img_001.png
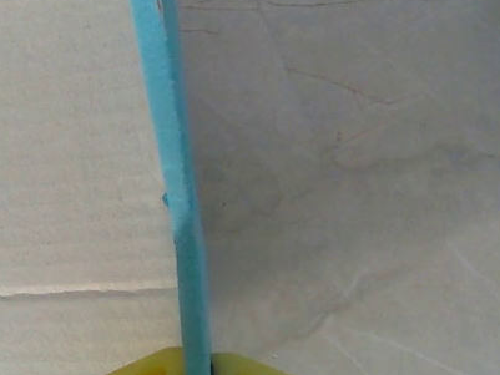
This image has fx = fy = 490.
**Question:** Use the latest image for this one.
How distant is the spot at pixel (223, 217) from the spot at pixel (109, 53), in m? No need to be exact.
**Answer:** ~0.05 meters.

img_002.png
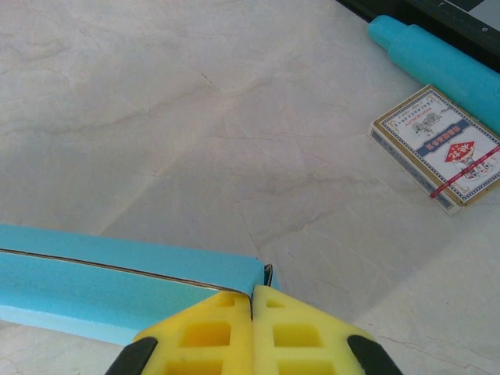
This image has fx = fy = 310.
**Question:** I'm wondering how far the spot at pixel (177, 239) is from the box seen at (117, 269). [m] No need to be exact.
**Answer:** ~0.15 meters.

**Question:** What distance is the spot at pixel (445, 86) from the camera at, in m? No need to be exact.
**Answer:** ~0.24 meters.

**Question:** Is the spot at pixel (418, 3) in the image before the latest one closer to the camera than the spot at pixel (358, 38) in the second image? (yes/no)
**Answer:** Yes.

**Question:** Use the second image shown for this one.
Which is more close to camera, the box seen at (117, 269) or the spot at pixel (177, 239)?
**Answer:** The box seen at (117, 269).

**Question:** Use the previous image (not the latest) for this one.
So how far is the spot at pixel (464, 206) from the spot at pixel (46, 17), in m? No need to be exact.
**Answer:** ~0.12 meters.

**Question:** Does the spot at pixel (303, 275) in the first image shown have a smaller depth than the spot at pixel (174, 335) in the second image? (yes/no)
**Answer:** No.

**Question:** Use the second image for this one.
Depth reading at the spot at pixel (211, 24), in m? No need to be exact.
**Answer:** ~0.34 meters.

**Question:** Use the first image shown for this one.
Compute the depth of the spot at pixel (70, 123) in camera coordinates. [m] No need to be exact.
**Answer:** ~0.12 meters.

